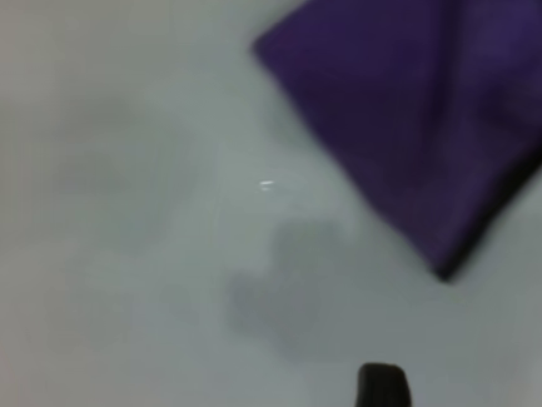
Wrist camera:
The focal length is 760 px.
* **rag position in the image:** (443, 78)
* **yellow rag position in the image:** Yellow rag not visible.
* **the surface at (508, 311) distance from lens (mm):** 315
